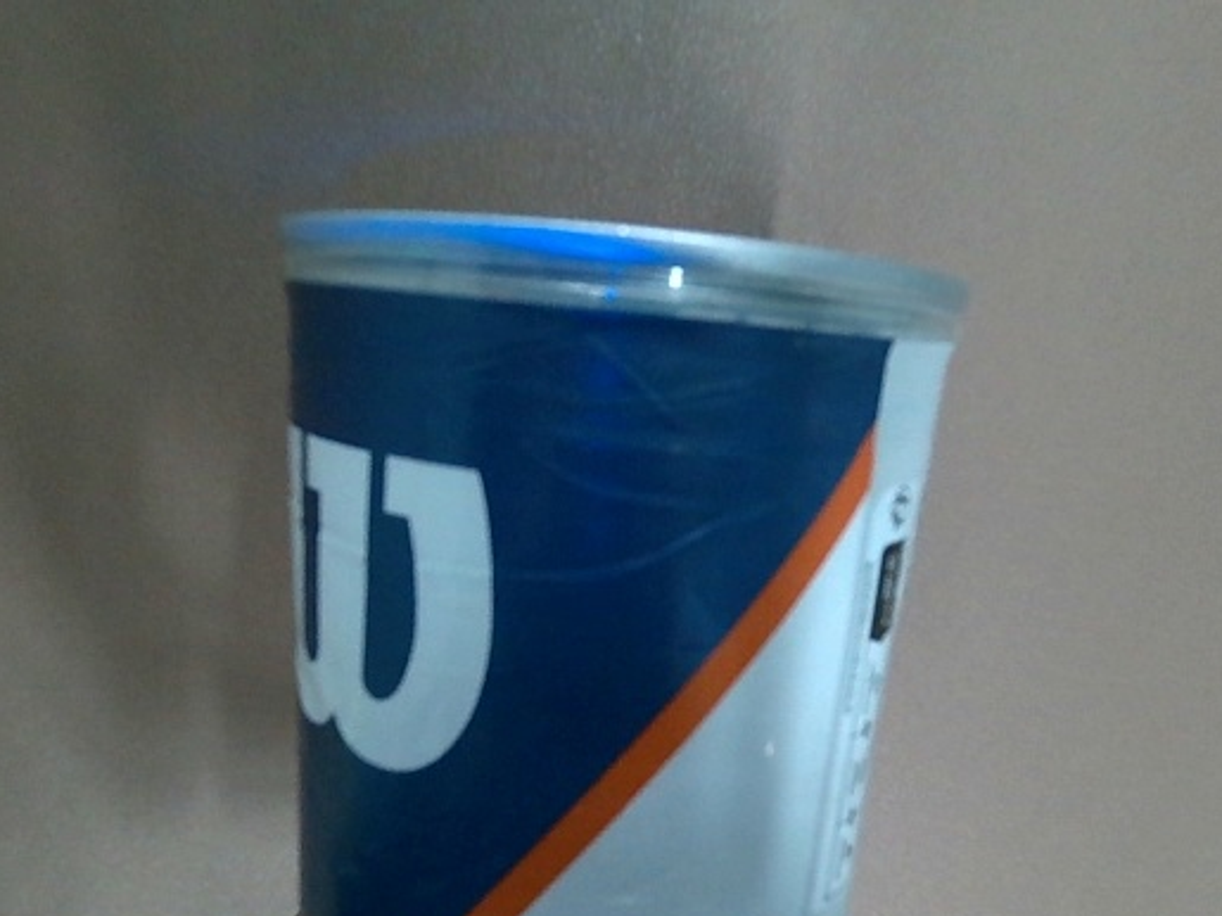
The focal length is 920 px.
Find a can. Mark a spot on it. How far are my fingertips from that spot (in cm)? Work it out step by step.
Where the fingertips would meet: at (571, 907), depth ≈ 16.4 cm
Can: at (608, 463), depth ≈ 8.5 cm
Ahead = object depth − fingertip depth = 8.5 − 16.4 = -7.9 cm
Right of the fingertips ≈ 0.9 cm
Down from the fingertips ≈ -7.0 cm
Straight-line distance = √(ahead² + right² + down²) = √((-7.9)² + 0.9² + (-7.0)²) = 10.6 cm
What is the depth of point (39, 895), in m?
0.167
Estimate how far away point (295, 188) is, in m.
0.150
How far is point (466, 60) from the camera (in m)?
0.149
